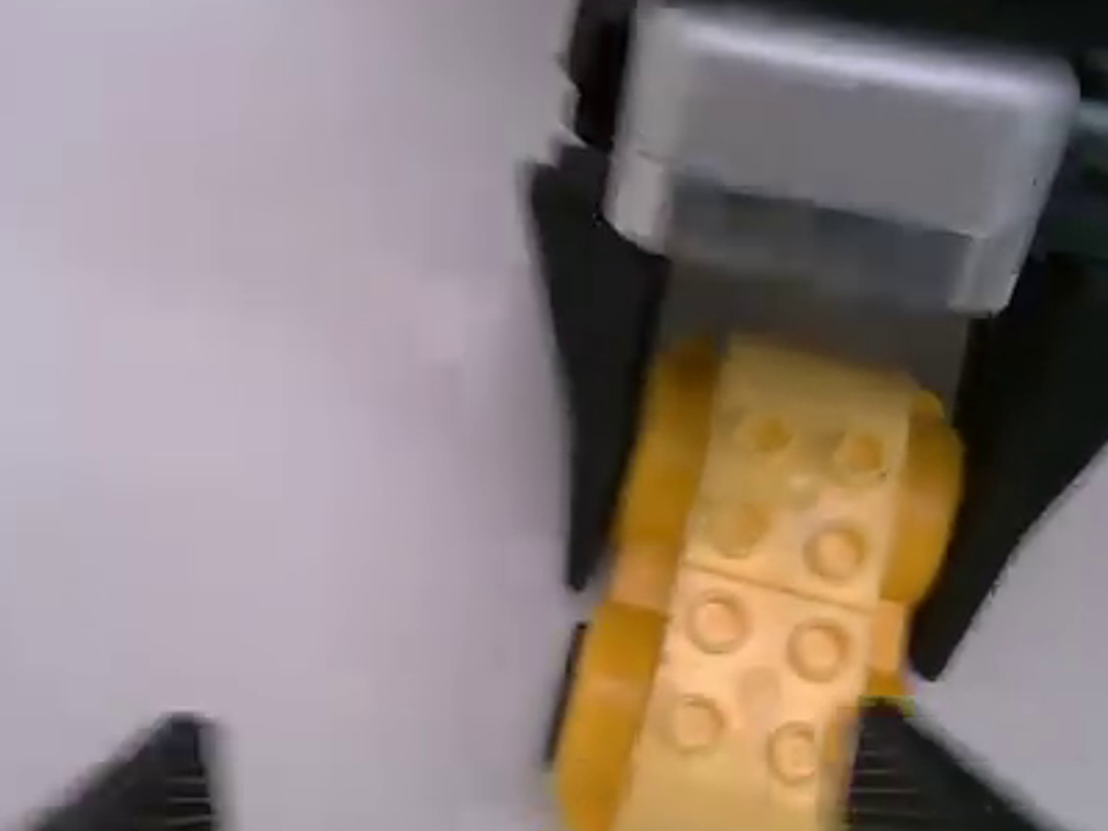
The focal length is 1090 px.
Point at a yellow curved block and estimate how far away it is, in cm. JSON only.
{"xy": [790, 499], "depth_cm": 17.8}
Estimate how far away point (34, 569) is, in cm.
22.1
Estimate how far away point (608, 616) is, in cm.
18.6
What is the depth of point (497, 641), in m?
0.21
